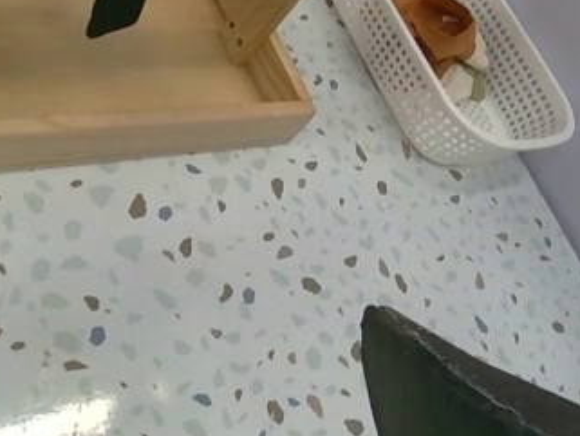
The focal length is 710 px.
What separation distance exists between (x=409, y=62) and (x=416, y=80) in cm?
2.2

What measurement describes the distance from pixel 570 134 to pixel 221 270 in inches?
19.29

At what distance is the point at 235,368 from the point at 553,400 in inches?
19.15

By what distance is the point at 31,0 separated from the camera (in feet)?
2.035

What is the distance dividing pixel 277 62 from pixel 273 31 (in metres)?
0.034

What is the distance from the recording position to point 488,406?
9.5 centimetres

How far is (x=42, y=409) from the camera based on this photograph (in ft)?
1.524

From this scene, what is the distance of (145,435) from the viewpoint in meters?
0.499

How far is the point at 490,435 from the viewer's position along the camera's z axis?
91mm

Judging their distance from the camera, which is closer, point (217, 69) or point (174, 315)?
point (174, 315)

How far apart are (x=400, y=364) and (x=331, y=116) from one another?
0.680 m

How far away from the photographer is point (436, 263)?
76.8 cm

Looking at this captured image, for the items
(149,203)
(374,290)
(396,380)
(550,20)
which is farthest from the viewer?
(550,20)

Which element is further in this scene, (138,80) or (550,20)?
(550,20)

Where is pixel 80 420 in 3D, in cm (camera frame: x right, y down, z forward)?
(-14.5, 14.0, 47.6)

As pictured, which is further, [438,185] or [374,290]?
[438,185]

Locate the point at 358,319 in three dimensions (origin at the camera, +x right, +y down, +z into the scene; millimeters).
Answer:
(61, 93, 669)

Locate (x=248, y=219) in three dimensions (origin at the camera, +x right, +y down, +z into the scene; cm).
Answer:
(-3.9, 0.1, 65.1)

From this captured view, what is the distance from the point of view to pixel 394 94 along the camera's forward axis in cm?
83.5

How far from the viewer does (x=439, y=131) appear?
2.630 feet

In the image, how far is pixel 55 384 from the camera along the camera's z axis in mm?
477

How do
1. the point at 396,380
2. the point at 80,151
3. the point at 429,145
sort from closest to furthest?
the point at 396,380 < the point at 80,151 < the point at 429,145

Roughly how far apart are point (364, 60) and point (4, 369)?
0.584m
